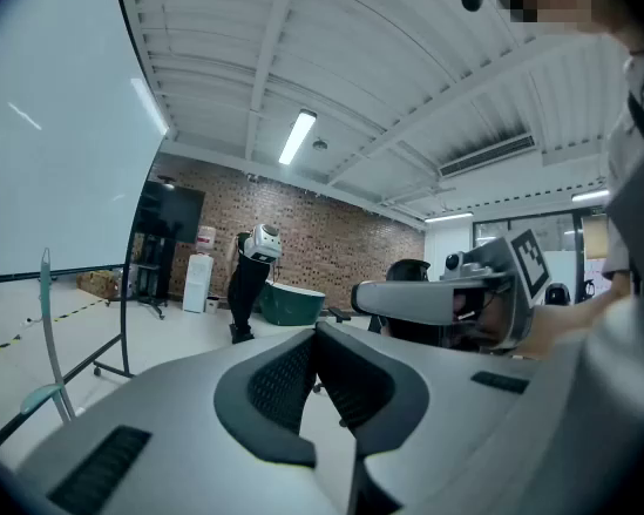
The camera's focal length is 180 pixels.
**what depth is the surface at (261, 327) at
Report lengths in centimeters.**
225.9

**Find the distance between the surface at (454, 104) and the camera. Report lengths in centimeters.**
106.0

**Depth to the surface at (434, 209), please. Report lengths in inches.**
162.0

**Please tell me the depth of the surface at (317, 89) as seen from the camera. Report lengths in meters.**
1.366

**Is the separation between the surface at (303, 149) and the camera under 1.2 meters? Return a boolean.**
false

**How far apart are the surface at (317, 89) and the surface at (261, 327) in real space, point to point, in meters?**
2.964

